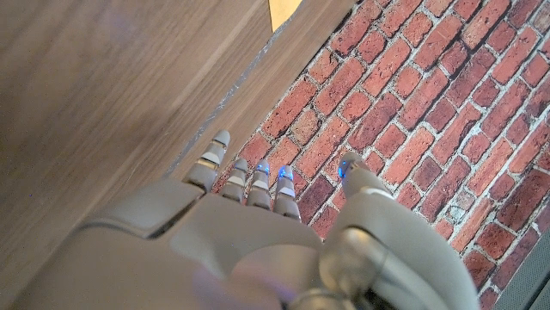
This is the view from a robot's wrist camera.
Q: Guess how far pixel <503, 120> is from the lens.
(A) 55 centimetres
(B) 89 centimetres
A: A
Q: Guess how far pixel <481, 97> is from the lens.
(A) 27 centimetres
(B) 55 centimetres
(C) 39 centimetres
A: B
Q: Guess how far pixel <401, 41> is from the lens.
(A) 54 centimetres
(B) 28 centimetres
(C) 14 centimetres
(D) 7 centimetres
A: A
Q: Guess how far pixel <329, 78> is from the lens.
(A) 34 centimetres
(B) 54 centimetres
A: B
